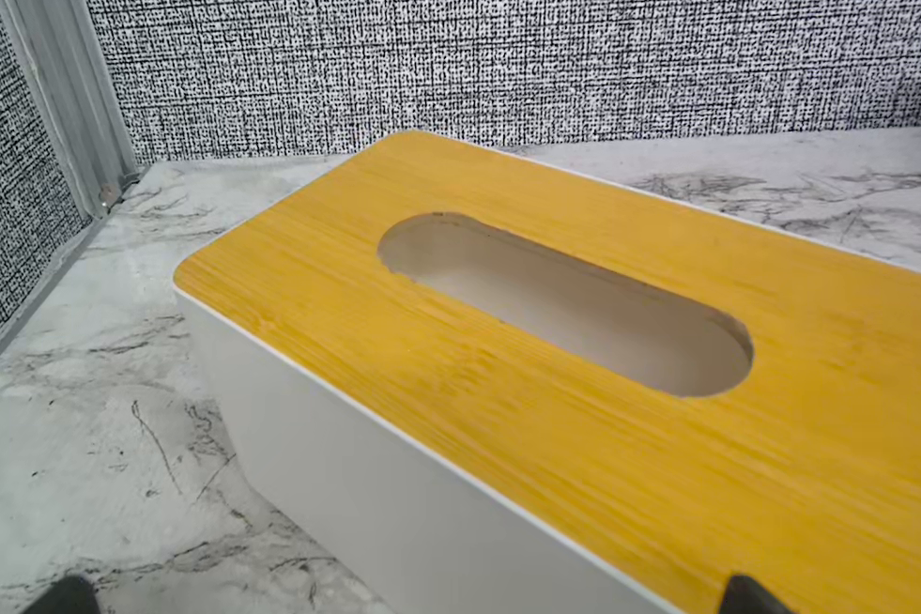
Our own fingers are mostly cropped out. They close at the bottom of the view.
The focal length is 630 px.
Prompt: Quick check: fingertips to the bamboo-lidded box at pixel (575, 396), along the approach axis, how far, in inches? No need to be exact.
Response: 2 in along the approach axis.

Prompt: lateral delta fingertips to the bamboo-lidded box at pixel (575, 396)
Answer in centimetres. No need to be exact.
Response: 4 cm to the right.

